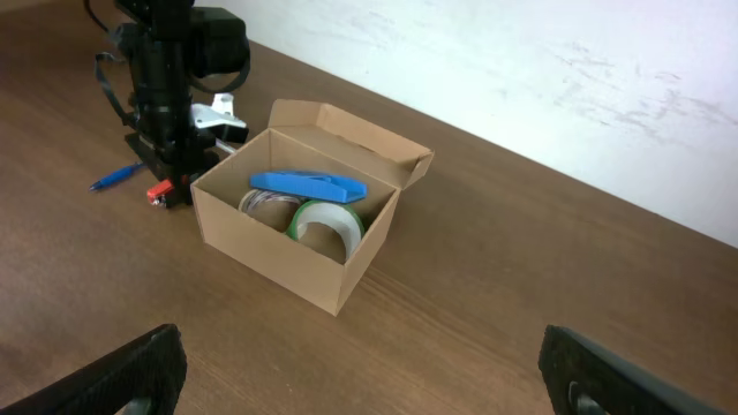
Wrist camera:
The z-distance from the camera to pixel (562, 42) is 56.7 centimetres.
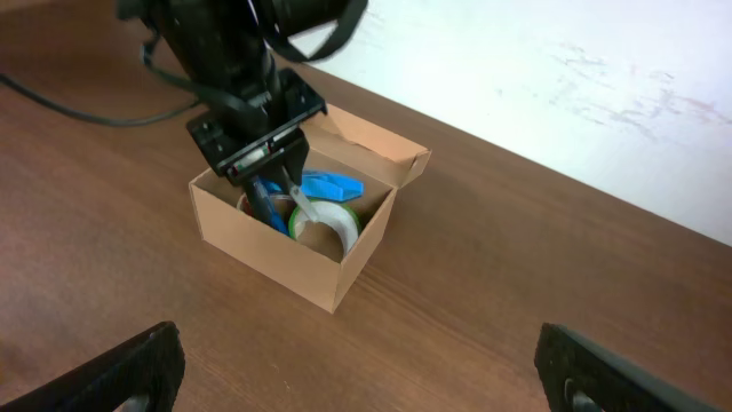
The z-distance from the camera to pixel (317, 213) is 44.9 centimetres.
